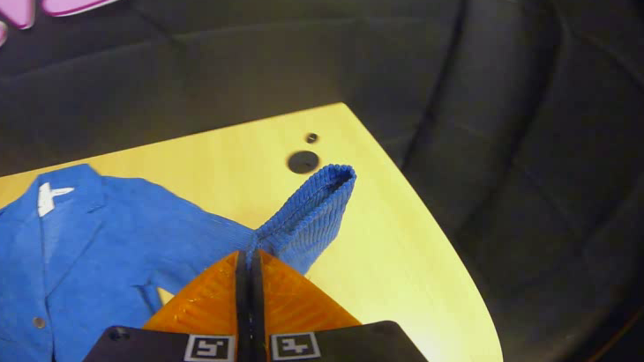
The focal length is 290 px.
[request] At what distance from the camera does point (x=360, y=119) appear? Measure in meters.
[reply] ~0.643 meters.
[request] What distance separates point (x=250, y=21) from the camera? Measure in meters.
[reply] ~0.349 meters.
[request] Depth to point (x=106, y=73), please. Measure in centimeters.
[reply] ~31.4 centimeters.
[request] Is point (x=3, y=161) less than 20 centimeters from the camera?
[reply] No.
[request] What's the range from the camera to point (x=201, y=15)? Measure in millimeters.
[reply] ~309 millimeters.
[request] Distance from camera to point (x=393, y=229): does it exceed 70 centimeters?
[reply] No.
